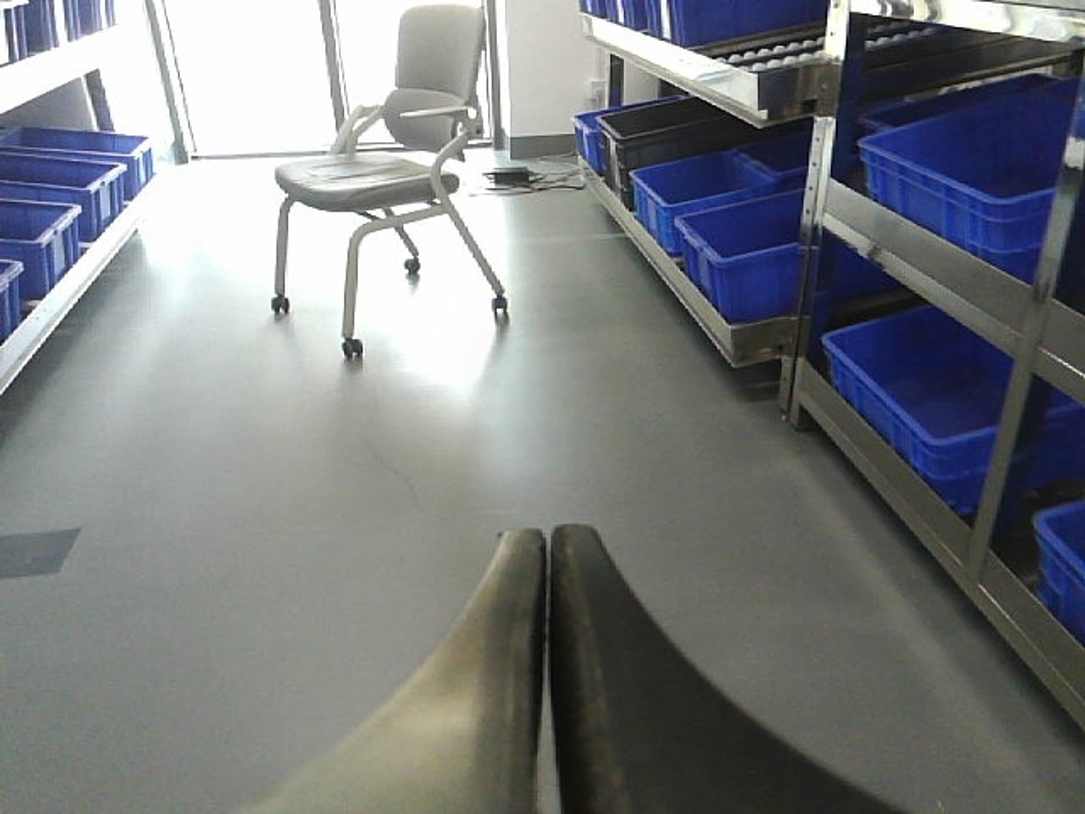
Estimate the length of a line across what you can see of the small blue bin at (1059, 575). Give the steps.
True size: about 15.0 cm
Edge pixels: (1059, 507), (1059, 619)
Apparent size = 619 - 507 = 112 px
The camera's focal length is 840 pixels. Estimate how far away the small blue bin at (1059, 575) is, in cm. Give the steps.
Distance from the camera = focal length * true size / apparent size = 840 * 15.0 / 112 = 112.5 cm
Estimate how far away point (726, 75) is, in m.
1.786
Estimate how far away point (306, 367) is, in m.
2.288
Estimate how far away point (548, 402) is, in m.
2.062
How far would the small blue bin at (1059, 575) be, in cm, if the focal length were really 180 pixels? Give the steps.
Distance from the camera = focal length * true size / apparent size = 180 * 15.0 / 112 = 24.1 cm
